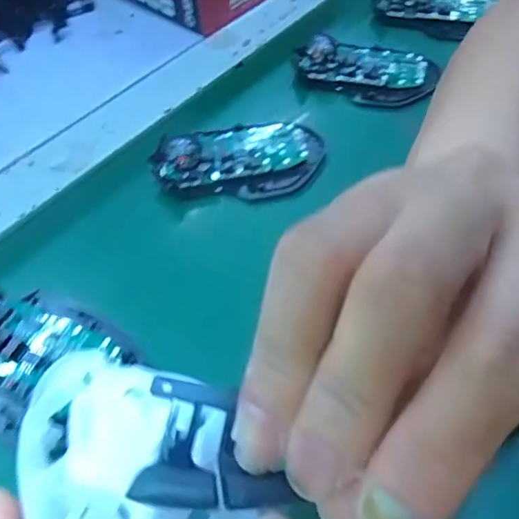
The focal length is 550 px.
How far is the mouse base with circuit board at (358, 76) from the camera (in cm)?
43.9
